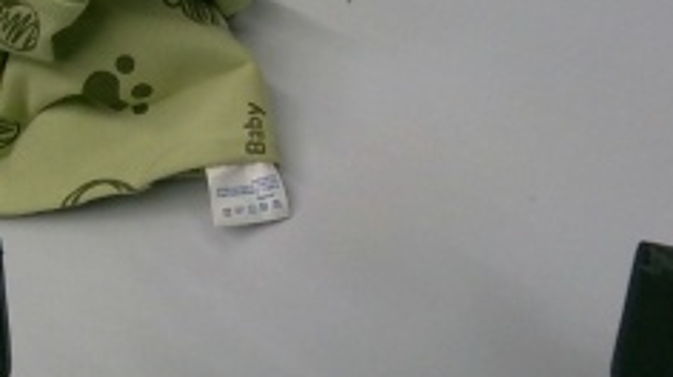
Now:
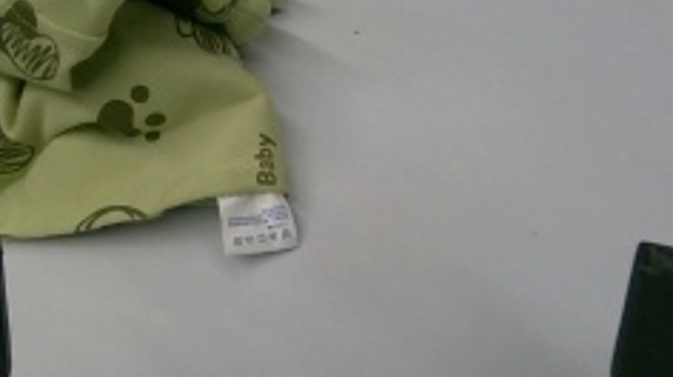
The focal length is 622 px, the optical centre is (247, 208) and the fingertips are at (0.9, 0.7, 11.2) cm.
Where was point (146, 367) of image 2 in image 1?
[134, 342]
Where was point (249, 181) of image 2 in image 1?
[238, 151]
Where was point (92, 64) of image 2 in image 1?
[76, 33]
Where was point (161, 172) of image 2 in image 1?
[148, 144]
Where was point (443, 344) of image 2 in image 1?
[439, 320]
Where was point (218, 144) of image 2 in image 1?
[206, 114]
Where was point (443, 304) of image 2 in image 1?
[438, 278]
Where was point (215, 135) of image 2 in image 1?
[202, 105]
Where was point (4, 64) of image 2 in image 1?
out of view
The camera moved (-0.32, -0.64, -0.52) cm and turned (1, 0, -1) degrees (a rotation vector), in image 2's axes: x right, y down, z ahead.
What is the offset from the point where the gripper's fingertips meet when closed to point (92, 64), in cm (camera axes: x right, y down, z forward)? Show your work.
In image 1: (76, 33)
Lens distortion: small
Corrected for the turn = (76, 33) rotated by (-1, 0, 1) degrees = (80, 42)
Parallax in y = 42 - 64 = -22 px
Pixels from centre = 42 - 208 = -166 px
Depth = (focal length * move down - pixels from centre * move ahead) / parallax = (622 * (-0.64) - (-166) * (-0.52)) / (-22) = (-398.08 - 86.32) / (-22) = -484.4 / (-22) = 22.0 cm
Right of the camera = (x - centre x) * depth / focal length = (92 - 247) * 22.0 / 622 = -5.5 cm
Down from the camera = (y - centre y) * depth / focal length = (64 - 208) * 22.0 / 622 = -5.1 cm
Offset = (right, down, depth) - fingertips = (-5.5, -5.1, 22.0) - (0.9, 0.7, 11.2) = (-6.4, -5.8, 10.8) cm
Would closing now pinch that exact spot? no
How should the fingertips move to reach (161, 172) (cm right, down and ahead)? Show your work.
In image 1: (148, 144)
Lens distortion: small
Corrected for the turn = (148, 144) rotated by (-1, 0, 1) degrees = (149, 153)
Parallax in y = 153 - 172 = -19 px
Pixels from centre = 153 - 208 = -55 px
Depth = (focal length * move down - pixels from centre * move ahead) / parallax = (622 * (-0.64) - (-55) * (-0.52)) / (-19) = (-398.08 - 28.6) / (-19) = -426.68 / (-19) = 22.5 cm
Right of the camera = (x - centre x) * depth / focal length = (161 - 247) * 22.5 / 622 = -3.1 cm
Down from the camera = (y - centre y) * depth / focal length = (172 - 208) * 22.5 / 622 = -1.3 cm
Offset = (right, down, depth) - fingertips = (-3.1, -1.3, 22.5) - (0.9, 0.7, 11.2) = (-4.0, -2.0, 11.3) cm
Would closing now pinch that exact spot? no
